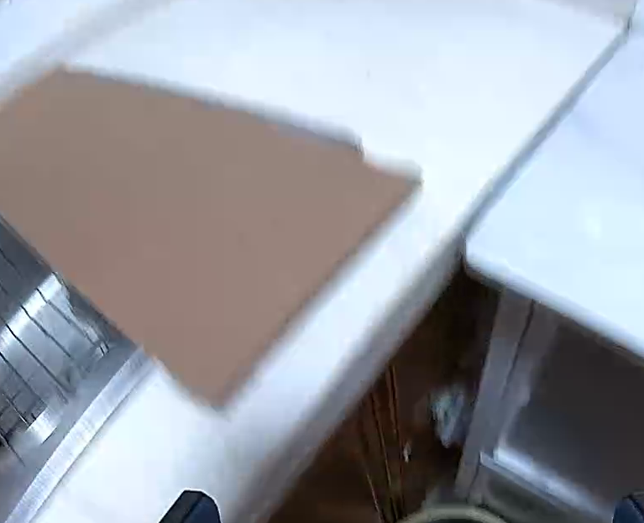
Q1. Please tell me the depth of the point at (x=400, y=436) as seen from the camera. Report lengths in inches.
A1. 18.6

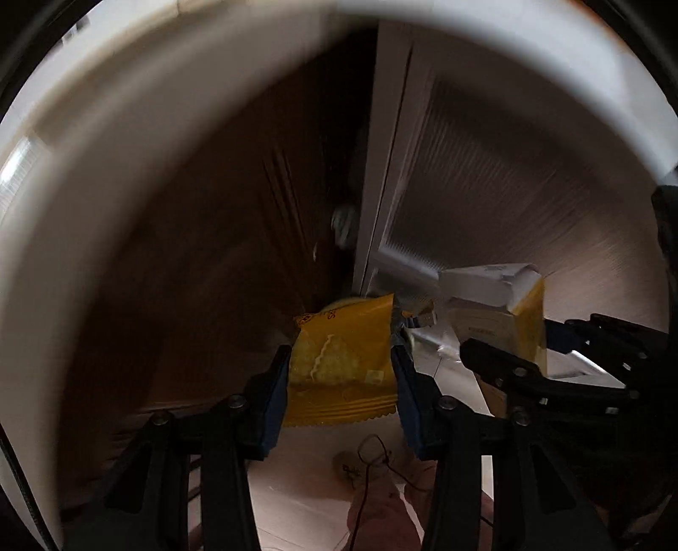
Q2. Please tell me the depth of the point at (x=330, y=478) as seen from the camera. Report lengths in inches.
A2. 23.7

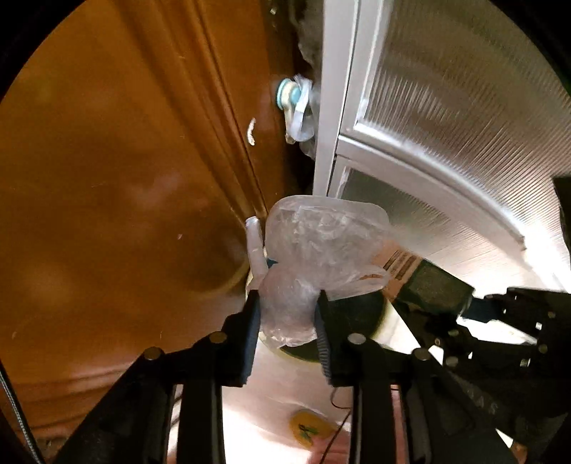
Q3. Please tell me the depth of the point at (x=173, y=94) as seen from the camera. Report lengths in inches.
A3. 3.1

